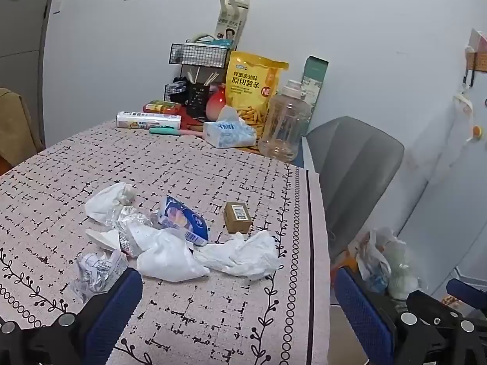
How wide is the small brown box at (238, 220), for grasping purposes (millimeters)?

about 42 mm

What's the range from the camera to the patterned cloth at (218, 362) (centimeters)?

about 20.2 cm

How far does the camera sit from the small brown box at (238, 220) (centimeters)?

about 35.8 cm

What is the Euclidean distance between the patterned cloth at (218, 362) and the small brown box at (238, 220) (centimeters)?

about 20.5 cm

